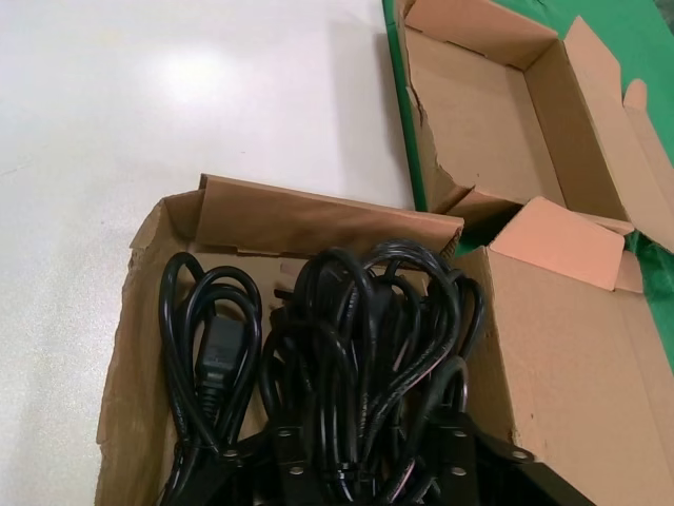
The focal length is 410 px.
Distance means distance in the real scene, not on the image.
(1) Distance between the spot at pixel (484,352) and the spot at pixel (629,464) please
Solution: Estimated: 15.2 centimeters.
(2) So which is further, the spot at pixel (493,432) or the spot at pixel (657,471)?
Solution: The spot at pixel (657,471).
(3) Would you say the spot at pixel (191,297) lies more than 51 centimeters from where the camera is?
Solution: No
